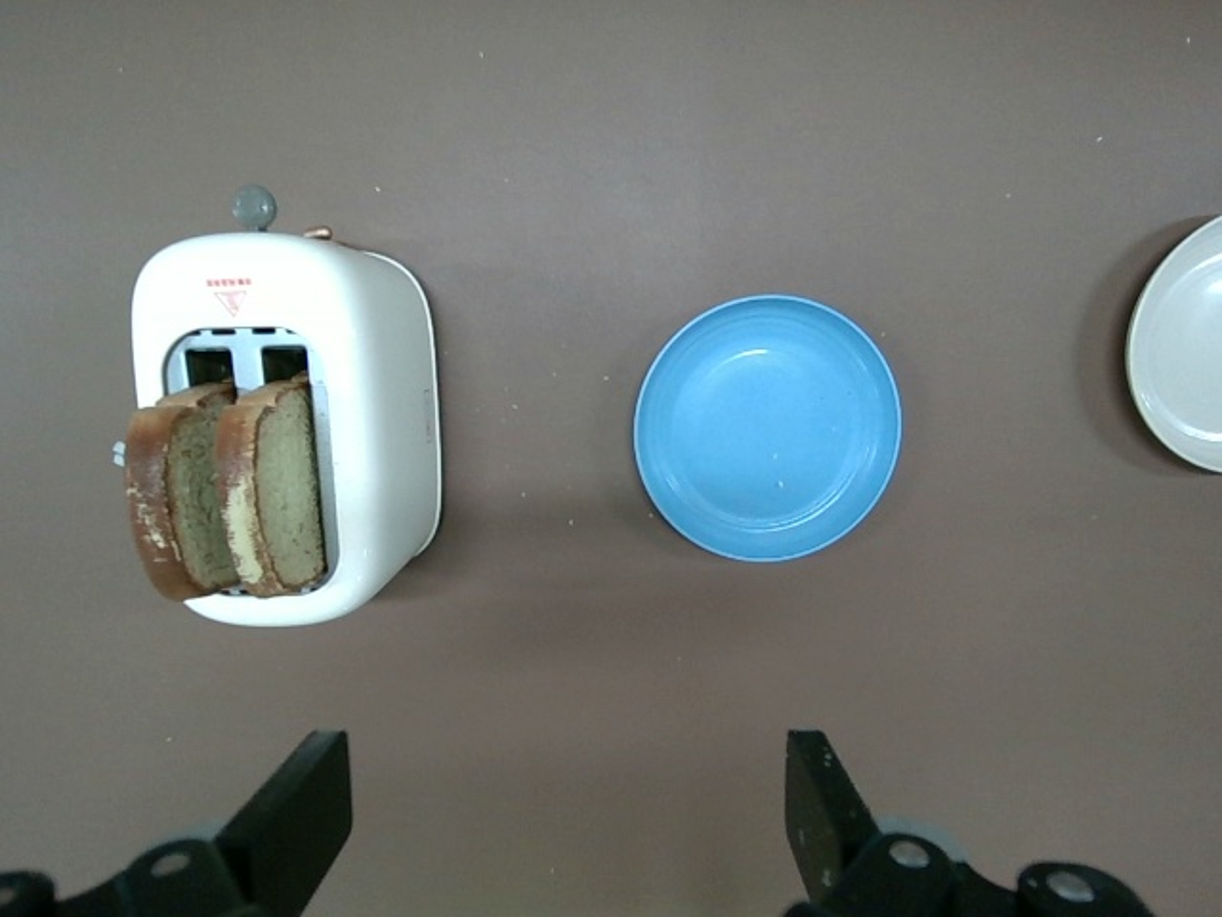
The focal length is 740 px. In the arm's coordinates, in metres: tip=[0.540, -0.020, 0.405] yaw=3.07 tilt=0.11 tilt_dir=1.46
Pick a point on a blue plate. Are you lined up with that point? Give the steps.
Blue plate: pixel (766, 434)
Where the gripper would land: (606, 441)
Error right in the image ~ 0.122 m
Error up in the image ~ 0.003 m
Image right, in the arm's axes = (cos(yaw), sin(yaw)) = (cos(3.07), sin(3.07)) = (-0.997, 0.072)
Image up, in the arm's axes = (-sin(yaw), cos(yaw)) = (-0.072, -0.997)
Move = error right * image right + error up * image up = 0.122 * (-0.997, 0.072) + 0.003 * (-0.072, -0.997) = (-0.122, 0.006) m
Target = tip + move = (0.540, -0.020) + (-0.122, 0.006) = (0.418, -0.014) m
Length of the move = sqrt((-0.122)**2 + 0.006**2) = 0.122 m
Lined up (within 0.02 m)? 0.122 >= 0.02, so no
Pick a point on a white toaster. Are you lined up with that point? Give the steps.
White toaster: pixel (252, 306)
Where the gripper would land: (606, 441)
Error right in the image ~ -0.184 m
Error up in the image ~ 0.103 m
Image right, in the arm's axes = (cos(yaw), sin(yaw)) = (cos(3.07), sin(3.07)) = (-0.997, 0.072)
Image up, in the arm's axes = (-sin(yaw), cos(yaw)) = (-0.072, -0.997)
Move = error right * image right + error up * image up = -0.184 * (-0.997, 0.072) + 0.103 * (-0.072, -0.997) = (0.176, -0.116) m
Target = tip + move = (0.540, -0.020) + (0.176, -0.116) = (0.716, -0.136) m
Length of the move = sqrt(0.176**2 + (-0.116)**2) = 0.211 m
Lined up (within 0.02 m)? 0.211 >= 0.02, so no
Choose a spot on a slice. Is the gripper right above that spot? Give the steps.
Slice: pixel (172, 434)
Where the gripper would land: (606, 441)
Error right in the image ~ -0.203 m
Error up in the image ~ 0.043 m
Image right, in the arm's axes = (cos(yaw), sin(yaw)) = (cos(3.07), sin(3.07)) = (-0.997, 0.072)
Image up, in the arm's axes = (-sin(yaw), cos(yaw)) = (-0.072, -0.997)
Move = error right * image right + error up * image up = -0.203 * (-0.997, 0.072) + 0.043 * (-0.072, -0.997) = (0.199, -0.057) m
Target = tip + move = (0.540, -0.020) + (0.199, -0.057) = (0.739, -0.077) m
Length of the move = sqrt(0.199**2 + (-0.057)**2) = 0.207 m
Lined up (within 0.02 m)? 0.207 >= 0.02, so no
